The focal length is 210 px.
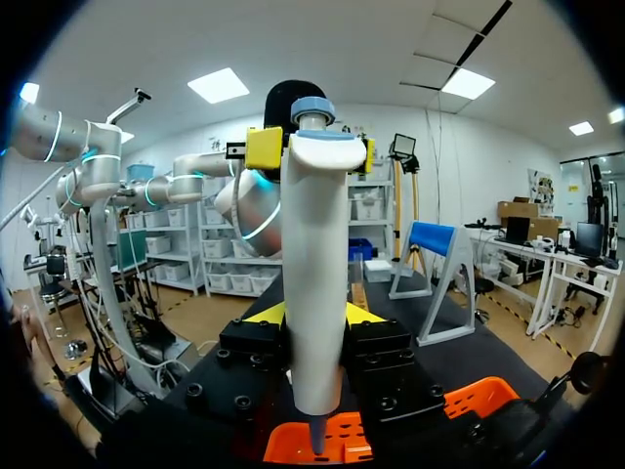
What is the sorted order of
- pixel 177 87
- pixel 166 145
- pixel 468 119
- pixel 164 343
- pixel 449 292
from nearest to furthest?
1. pixel 164 343
2. pixel 177 87
3. pixel 449 292
4. pixel 468 119
5. pixel 166 145

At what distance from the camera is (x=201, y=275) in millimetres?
2635

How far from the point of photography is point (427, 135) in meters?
2.485

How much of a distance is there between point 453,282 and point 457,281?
9.7 centimetres

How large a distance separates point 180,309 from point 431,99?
4.295 metres

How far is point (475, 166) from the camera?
7.995 feet

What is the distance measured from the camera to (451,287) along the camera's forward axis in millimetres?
2298

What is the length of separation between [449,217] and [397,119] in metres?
1.600

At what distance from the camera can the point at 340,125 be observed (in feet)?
8.549

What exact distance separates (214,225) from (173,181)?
6.030 ft

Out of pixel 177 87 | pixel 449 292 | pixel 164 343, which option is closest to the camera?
pixel 164 343

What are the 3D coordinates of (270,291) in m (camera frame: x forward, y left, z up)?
(0.780, 0.186, -0.252)

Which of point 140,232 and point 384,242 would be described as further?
point 384,242

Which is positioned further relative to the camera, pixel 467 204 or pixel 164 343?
pixel 467 204

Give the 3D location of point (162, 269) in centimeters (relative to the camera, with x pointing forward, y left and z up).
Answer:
(254.5, 243.7, -64.5)

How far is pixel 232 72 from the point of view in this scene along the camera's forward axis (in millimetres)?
1591

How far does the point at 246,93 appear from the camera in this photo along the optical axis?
2063 mm

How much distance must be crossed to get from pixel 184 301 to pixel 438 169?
3.953m

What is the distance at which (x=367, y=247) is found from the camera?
2124 millimetres

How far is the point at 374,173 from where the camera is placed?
2.111 meters

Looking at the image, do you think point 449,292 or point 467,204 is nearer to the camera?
point 449,292

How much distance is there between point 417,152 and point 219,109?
2.939 m

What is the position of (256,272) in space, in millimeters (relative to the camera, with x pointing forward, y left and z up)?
(2438, 748, -541)
